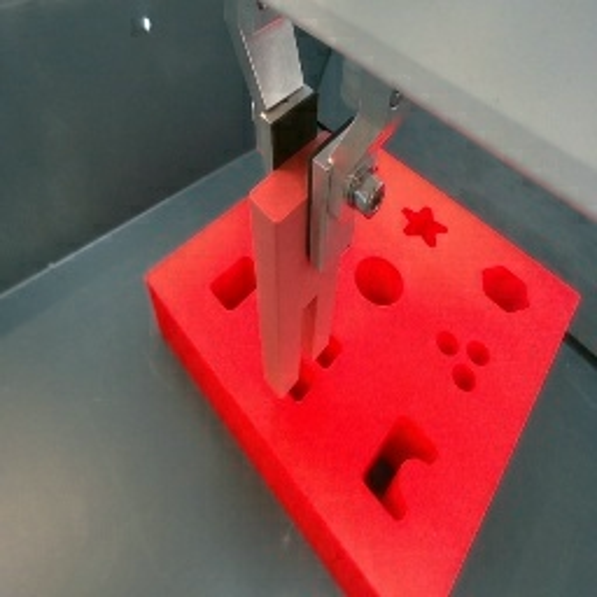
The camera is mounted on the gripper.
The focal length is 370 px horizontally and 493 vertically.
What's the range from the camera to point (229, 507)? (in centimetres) roughly 23.2 cm
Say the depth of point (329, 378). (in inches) roughly 8.8 in
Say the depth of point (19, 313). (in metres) roughly 0.293 m
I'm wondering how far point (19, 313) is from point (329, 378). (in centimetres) roughly 25.5 cm
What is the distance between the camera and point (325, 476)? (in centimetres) roughly 19.5 cm
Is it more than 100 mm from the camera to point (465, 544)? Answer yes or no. yes
